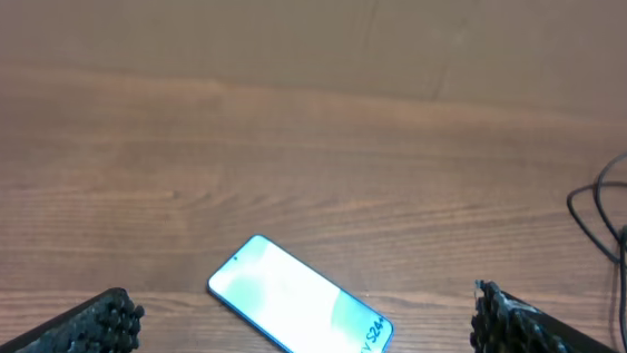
Query: quick q: the phone at (299, 309) under 42 cm from the cam? (Y/N)
Result: Y
Query: Given the point at (148, 138) and the point at (59, 288), return the one closer to the camera.
Result: the point at (59, 288)
Query: Which object, the point at (179, 267) or the point at (366, 205), has more distance to the camera?
Result: the point at (366, 205)
Query: I'd like to know which is nearer the camera: the point at (539, 265) or the point at (440, 15).
Result: the point at (539, 265)
